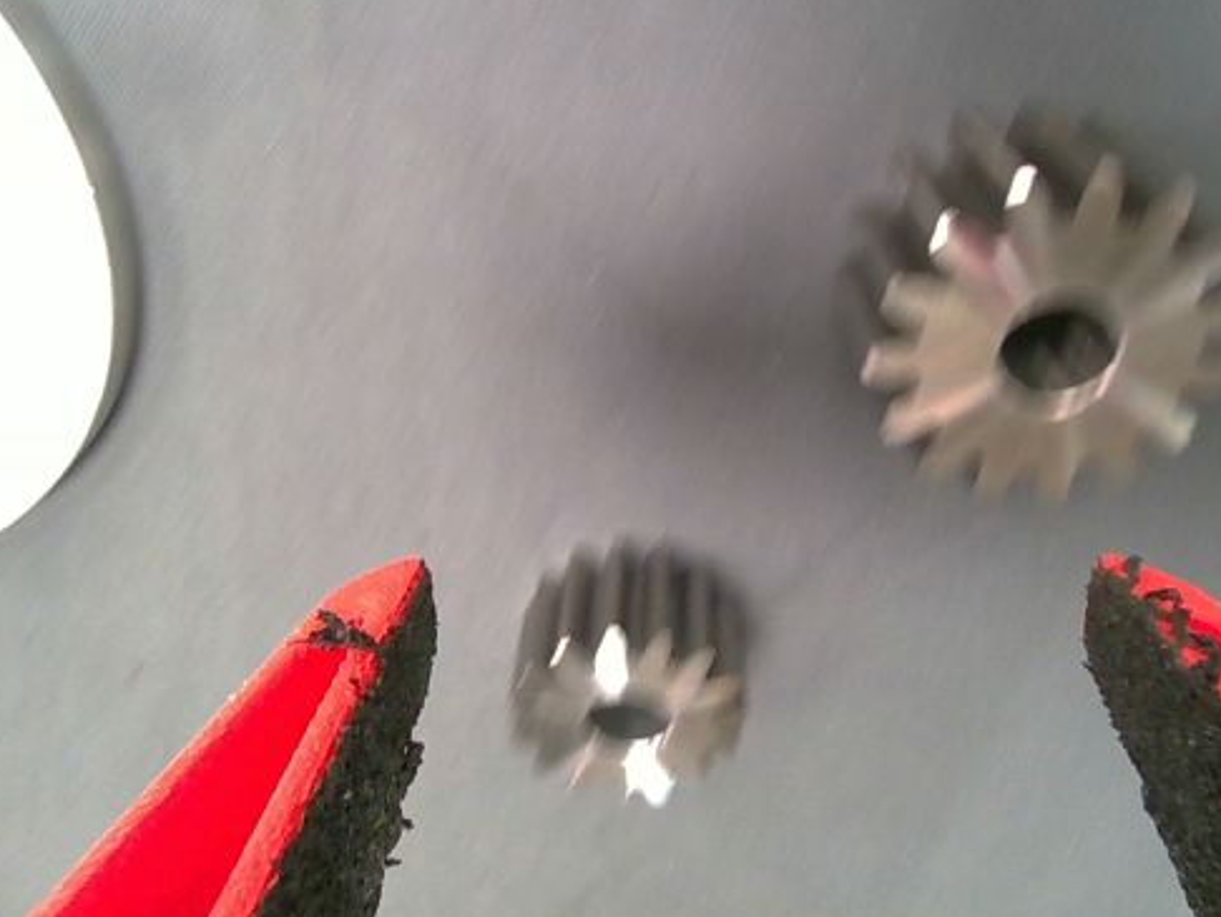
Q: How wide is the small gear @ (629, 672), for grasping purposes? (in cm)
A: 4.0 centimetres
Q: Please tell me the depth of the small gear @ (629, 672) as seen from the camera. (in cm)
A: 17.0 centimetres
